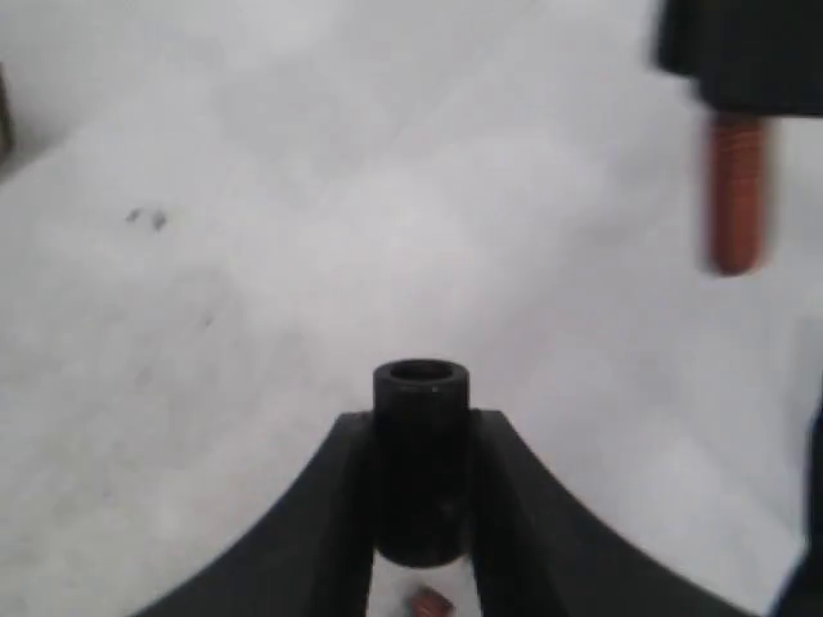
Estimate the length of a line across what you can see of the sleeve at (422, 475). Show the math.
Physical span ≈ 3.7 cm
Edges: (422, 359), (422, 567)
Apparent span = 567 - 359 = 208 px
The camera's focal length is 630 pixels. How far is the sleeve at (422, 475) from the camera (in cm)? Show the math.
Depth = focal length * physical span / apparent span = 630 * 3.7 / 208 = 11.2 cm
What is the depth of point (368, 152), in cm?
35.4
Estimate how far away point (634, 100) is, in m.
0.46
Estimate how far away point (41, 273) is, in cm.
25.9
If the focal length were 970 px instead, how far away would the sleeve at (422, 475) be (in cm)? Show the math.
Depth = focal length * physical span / apparent span = 970 * 3.7 / 208 = 17.3 cm
